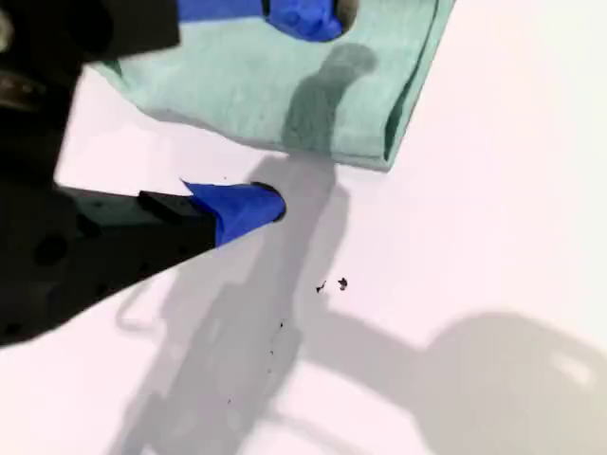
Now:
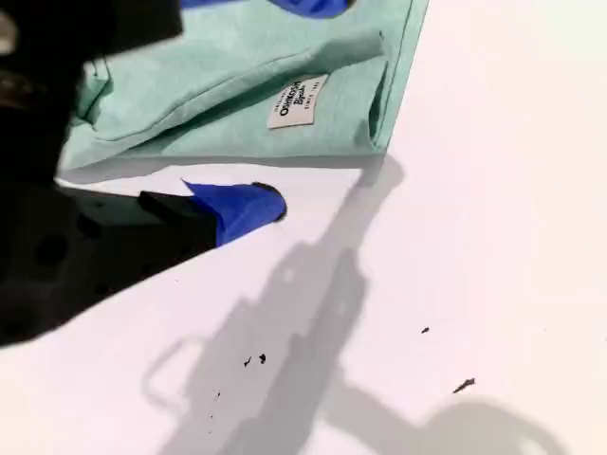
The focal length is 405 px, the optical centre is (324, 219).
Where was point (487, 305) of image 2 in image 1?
out of view
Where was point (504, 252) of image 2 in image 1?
out of view
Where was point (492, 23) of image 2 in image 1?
out of view
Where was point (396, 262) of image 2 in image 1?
[536, 203]
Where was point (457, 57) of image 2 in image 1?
out of view
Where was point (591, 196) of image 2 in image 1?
out of view
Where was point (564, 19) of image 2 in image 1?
out of view
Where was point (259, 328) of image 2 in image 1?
[321, 281]
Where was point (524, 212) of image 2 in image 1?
out of view
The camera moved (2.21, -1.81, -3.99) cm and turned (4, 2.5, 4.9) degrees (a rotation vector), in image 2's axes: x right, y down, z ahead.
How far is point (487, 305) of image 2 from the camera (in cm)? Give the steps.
In image 1: out of view, so can't triangulate
Depth by eye ≈ 12.8 cm
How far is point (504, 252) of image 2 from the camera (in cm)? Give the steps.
In image 1: out of view, so can't triangulate
Depth by eye ≈ 12.9 cm
